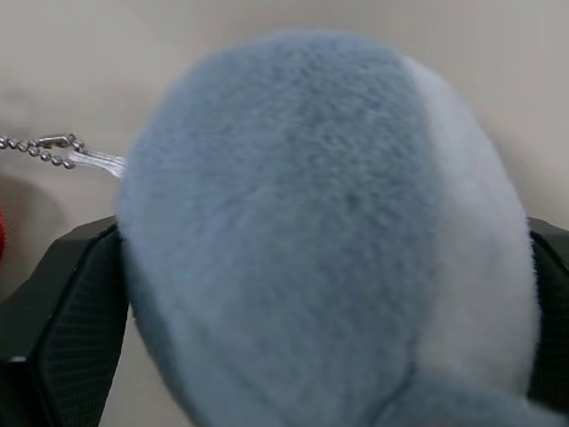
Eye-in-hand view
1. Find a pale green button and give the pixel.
Not visible
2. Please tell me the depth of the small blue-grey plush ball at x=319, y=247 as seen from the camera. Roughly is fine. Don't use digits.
Six centimetres
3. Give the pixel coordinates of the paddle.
Not in frame
